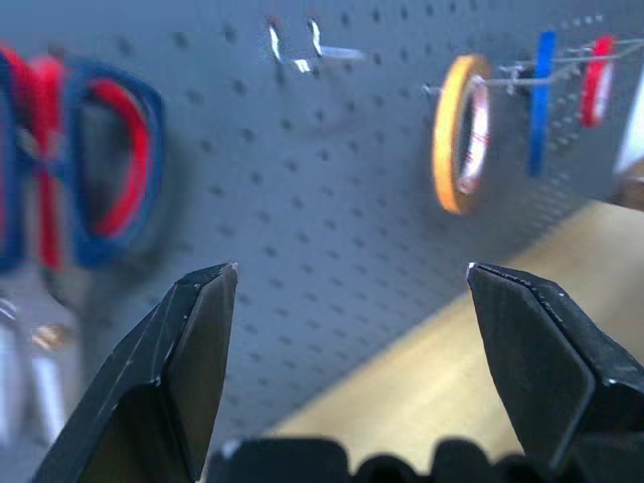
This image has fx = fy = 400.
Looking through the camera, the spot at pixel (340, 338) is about 14.0 inches away.
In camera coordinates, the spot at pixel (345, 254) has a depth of 12.5 inches.
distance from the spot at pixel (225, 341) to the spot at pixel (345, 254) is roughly 8.9 inches
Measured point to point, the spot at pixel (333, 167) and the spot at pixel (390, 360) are 8.1 inches apart.
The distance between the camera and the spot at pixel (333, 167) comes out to 11.1 inches.
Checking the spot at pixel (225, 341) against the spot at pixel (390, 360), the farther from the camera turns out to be the spot at pixel (390, 360).
